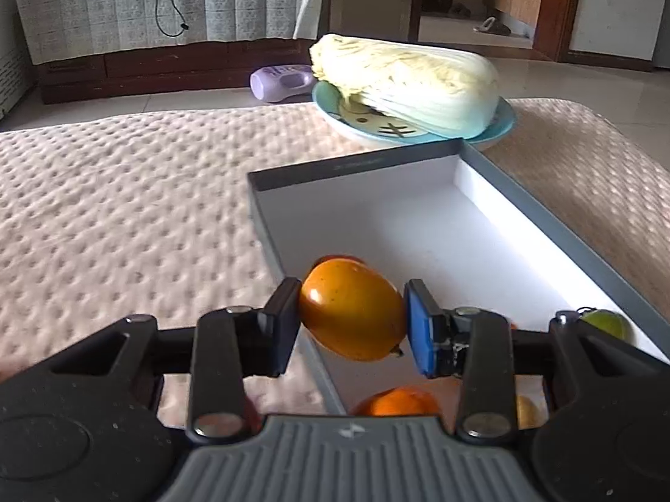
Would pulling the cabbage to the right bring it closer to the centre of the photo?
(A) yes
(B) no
(B)
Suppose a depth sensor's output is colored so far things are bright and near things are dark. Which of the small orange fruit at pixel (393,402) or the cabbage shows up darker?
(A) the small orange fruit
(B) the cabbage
(A)
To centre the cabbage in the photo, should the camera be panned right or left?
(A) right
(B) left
(A)
